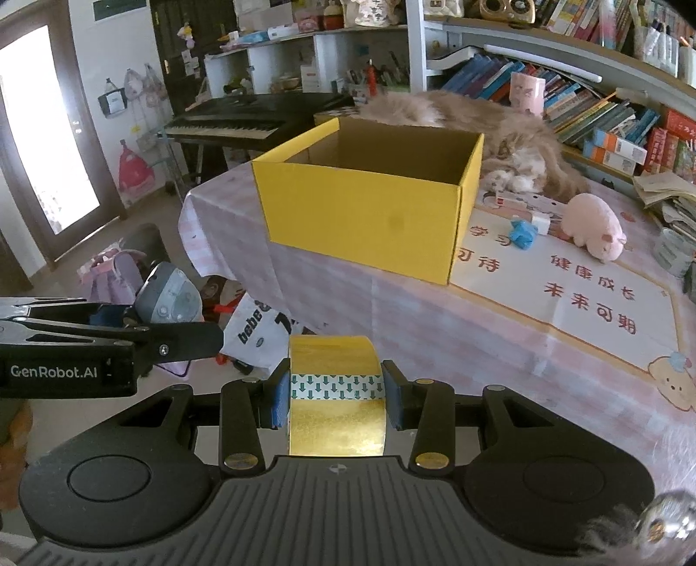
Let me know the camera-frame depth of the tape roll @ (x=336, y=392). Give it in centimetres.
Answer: 11.2 centimetres
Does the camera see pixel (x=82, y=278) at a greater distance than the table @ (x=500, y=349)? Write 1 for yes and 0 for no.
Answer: 1
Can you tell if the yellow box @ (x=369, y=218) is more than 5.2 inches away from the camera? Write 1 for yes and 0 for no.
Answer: 1
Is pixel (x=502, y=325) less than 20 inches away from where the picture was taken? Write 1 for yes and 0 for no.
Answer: 1
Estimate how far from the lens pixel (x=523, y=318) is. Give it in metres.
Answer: 0.295 metres
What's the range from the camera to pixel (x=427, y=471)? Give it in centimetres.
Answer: 5.3 centimetres
